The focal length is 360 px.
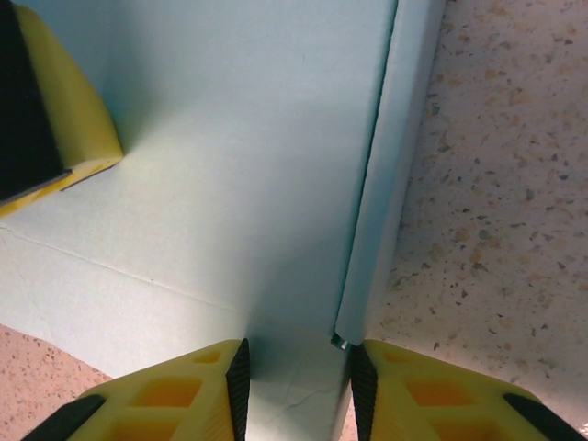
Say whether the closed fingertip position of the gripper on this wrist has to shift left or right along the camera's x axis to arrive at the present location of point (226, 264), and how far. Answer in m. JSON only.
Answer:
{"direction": "left", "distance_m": 0.020}

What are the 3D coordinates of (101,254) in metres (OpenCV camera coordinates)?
(-0.062, 0.010, 0.114)

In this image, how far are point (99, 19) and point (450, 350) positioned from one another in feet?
0.497

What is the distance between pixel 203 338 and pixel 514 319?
9.0 centimetres

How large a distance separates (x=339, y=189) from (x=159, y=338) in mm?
72

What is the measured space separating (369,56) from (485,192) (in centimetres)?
5.3

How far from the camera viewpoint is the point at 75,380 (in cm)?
18.6

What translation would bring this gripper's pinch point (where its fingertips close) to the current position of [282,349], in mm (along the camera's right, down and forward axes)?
(-5, -2, 0)

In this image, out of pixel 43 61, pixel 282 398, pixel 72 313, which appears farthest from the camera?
pixel 72 313

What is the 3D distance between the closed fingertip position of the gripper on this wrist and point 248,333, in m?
0.015

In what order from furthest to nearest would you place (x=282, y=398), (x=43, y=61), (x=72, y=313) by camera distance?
1. (x=72, y=313)
2. (x=282, y=398)
3. (x=43, y=61)

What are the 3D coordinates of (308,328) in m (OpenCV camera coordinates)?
(0.003, 0.026, 0.089)

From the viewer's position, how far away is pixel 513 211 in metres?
0.101

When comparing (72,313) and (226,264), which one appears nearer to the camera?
(226,264)

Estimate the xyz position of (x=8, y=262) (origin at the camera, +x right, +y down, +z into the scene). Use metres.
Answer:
(-0.108, 0.014, 0.134)

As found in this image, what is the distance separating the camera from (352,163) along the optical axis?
0.271 feet

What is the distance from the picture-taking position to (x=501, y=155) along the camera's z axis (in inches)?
3.97

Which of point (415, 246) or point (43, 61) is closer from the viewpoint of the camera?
point (43, 61)

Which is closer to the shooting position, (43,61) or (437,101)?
(43,61)

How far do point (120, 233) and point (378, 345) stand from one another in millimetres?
82

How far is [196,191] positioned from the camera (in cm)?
9.9

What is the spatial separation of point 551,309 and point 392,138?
0.223 ft

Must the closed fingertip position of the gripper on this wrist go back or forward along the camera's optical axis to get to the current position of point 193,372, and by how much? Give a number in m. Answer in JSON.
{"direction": "back", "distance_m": 0.022}

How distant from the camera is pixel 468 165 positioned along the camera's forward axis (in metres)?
0.104

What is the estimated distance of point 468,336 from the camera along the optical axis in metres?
0.108

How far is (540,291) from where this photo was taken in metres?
0.100

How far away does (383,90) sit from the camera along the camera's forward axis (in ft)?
0.261
